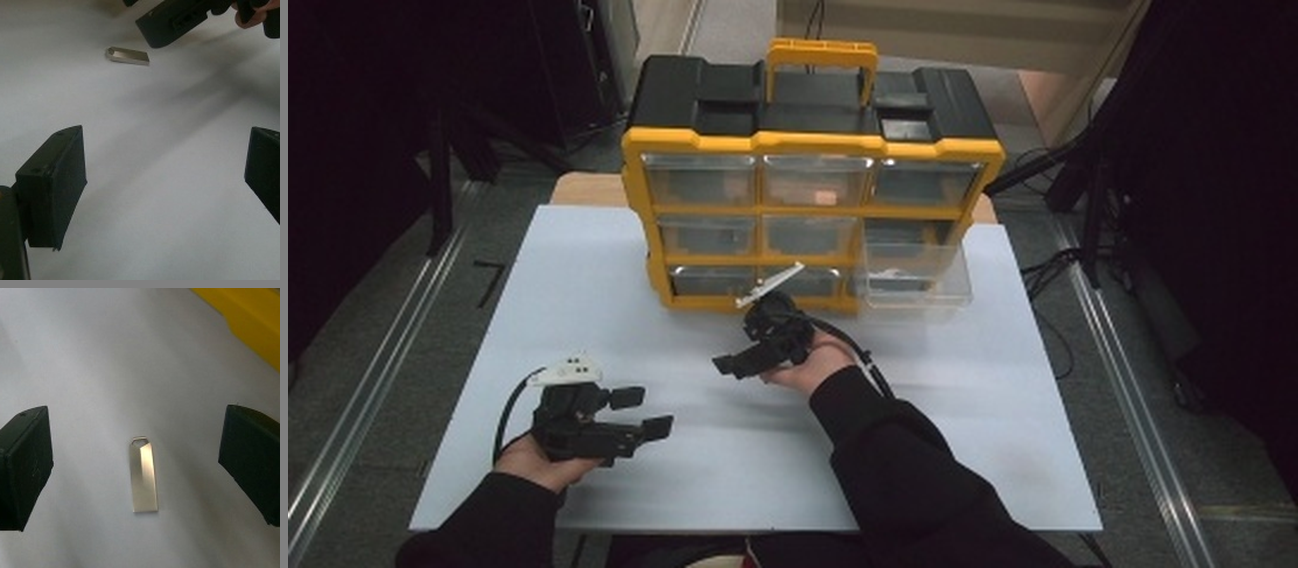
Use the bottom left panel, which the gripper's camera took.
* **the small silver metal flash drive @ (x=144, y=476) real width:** 1.2 centimeters
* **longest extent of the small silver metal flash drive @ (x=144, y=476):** 3.8 centimeters
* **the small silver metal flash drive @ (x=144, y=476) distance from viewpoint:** 13.0 centimeters
